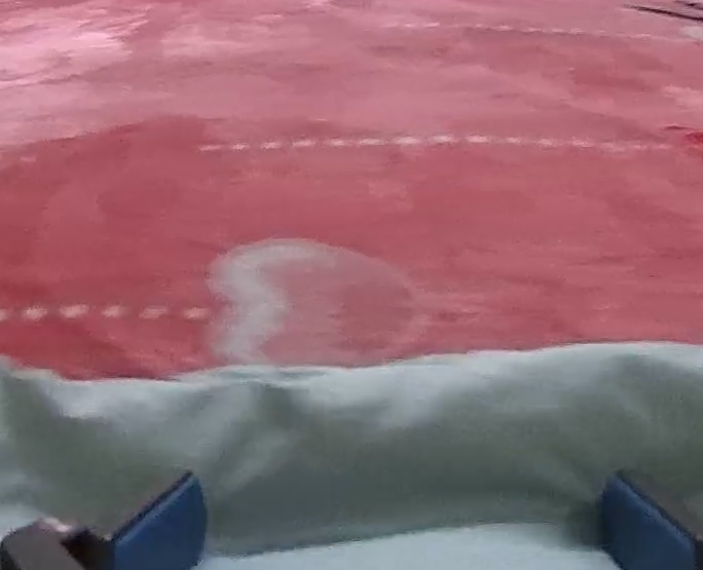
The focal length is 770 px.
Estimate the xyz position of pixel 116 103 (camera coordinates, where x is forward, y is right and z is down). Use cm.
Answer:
(41.5, -13.4, -10.4)

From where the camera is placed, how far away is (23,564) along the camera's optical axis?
0.09m

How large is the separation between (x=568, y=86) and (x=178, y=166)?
228 mm

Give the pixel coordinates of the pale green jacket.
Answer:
(411, 429)

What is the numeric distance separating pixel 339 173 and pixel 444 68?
143 mm

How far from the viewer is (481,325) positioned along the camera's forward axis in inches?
9.91

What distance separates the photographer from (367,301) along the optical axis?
0.867ft

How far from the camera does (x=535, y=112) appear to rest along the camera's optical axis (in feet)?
1.29

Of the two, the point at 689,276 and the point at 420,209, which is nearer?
the point at 689,276

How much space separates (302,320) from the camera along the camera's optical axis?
0.26 m

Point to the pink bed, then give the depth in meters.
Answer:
[411,81], 0.425 meters

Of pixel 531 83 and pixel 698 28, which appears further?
pixel 698 28

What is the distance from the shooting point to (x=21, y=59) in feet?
1.60

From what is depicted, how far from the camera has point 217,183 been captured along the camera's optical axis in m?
0.34

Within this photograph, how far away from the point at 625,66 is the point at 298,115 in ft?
0.71

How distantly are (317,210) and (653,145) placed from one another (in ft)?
0.58

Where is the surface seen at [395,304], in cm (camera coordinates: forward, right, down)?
(26.2, 1.5, 0.7)

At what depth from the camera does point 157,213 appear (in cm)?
31.7

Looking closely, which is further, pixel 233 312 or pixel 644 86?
pixel 644 86
